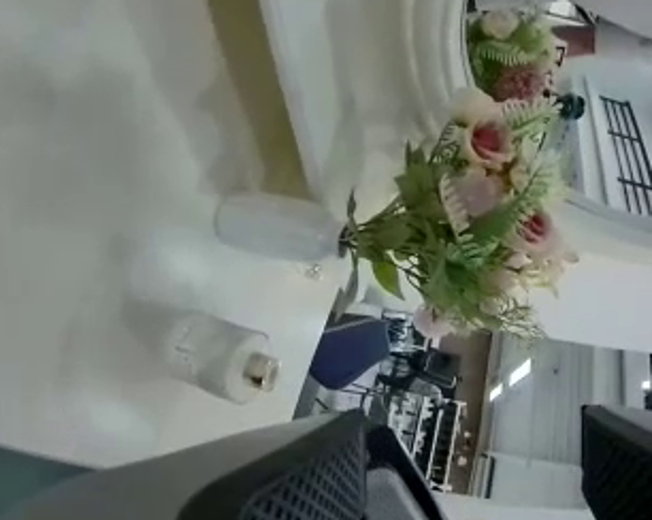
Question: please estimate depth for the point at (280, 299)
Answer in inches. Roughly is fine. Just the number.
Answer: 18

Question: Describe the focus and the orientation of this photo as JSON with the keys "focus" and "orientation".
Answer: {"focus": "soft and slightly blurry", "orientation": "rotated sideways"}

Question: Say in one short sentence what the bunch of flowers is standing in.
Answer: The flowers are standing in a whitish vase on the white table.

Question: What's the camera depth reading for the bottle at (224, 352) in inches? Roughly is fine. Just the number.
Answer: 10

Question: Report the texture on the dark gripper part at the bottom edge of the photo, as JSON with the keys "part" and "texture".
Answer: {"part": "dark gripper finger", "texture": "grid-like mesh"}

